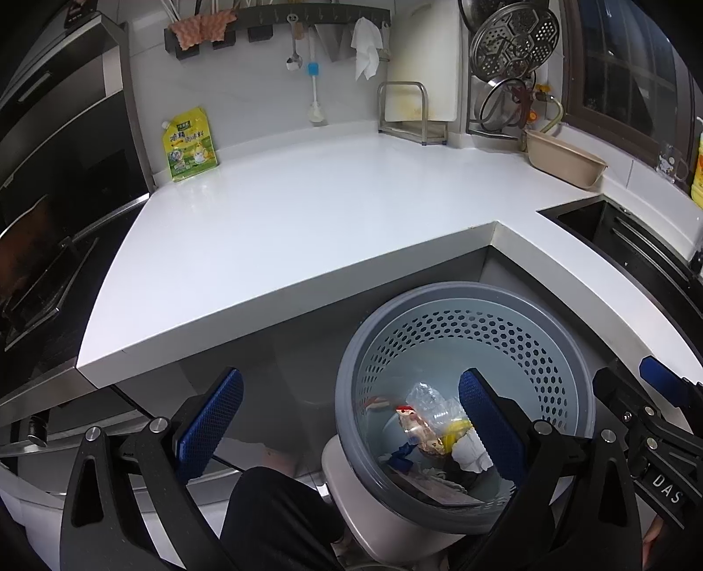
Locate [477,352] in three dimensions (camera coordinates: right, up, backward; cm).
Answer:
(17.9, -8.3, -34.7)

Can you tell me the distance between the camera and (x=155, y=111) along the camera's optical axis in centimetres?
41.5

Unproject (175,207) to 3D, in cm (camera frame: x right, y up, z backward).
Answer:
(-31.1, 15.3, -38.5)

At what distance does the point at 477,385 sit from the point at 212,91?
2.503 feet

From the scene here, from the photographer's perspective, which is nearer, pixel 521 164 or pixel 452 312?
pixel 452 312

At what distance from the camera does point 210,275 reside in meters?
0.229

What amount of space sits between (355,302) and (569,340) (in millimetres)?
246

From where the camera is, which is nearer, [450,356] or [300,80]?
[450,356]

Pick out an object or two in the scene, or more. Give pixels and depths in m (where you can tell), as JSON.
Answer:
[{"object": "dark trouser leg", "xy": [272, 518]}, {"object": "crumpled white paper", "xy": [470, 454], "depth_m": 0.309}, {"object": "clear plastic bag", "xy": [428, 397]}, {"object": "yellow-green pouch", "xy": [190, 146], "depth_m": 0.507}, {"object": "grey perforated waste bin", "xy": [440, 292], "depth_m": 0.298}, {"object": "white counter", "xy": [308, 211], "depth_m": 0.311}]

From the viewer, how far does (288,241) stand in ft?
0.857

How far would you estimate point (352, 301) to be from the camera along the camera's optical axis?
27.4 centimetres

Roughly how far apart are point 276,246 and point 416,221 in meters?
0.150

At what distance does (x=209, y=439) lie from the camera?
72 millimetres

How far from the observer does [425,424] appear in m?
0.400

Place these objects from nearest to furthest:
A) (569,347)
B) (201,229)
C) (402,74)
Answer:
(569,347) < (201,229) < (402,74)

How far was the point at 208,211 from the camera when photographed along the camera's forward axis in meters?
0.346

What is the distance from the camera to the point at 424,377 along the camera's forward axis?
394 mm

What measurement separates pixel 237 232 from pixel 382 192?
0.195 m
